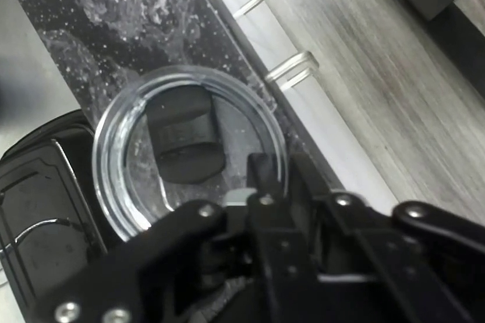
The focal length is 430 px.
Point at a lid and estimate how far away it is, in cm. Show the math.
Position in the image: (185, 124)
Opposite edges: (93, 171), (269, 110)
Size in pixels = √((269 - 93)² + (171 - 110)²) = 186 px
Actual size ≈ 8.8 cm
Depth = focal length × actual size / size in pixels = 430 × 8.8 / 186 = 20.3 cm
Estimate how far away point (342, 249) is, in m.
0.112
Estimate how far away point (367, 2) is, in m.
0.898
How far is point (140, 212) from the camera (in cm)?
20.5
